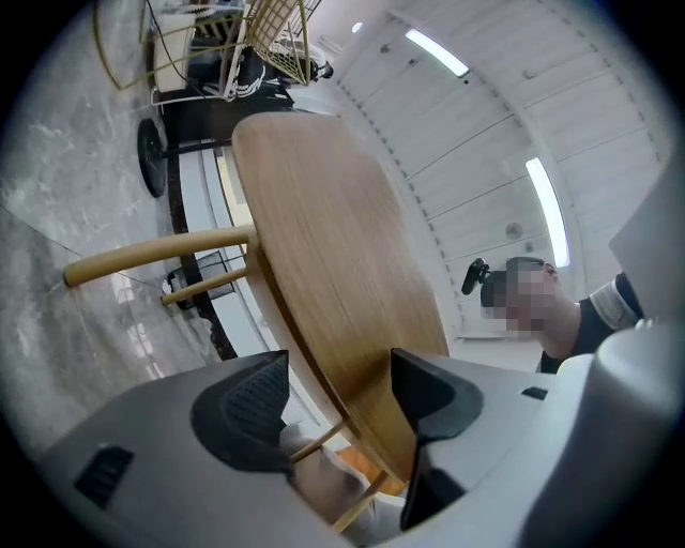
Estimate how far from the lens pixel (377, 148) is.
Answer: 2.06 metres
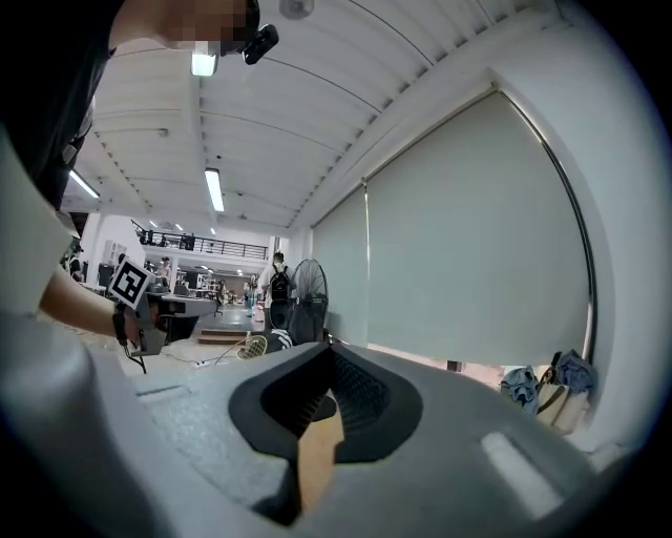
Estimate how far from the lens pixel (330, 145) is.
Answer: 1.62 metres
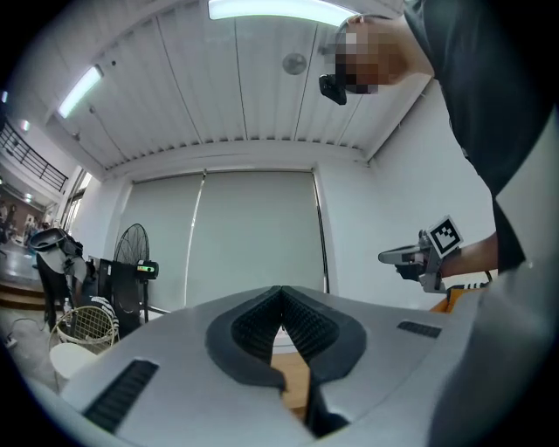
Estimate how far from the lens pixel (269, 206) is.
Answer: 1.72 metres
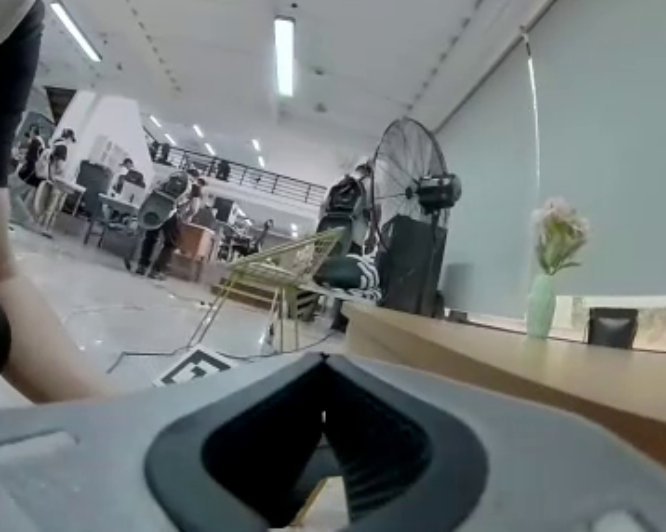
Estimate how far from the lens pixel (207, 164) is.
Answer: 4.15 metres
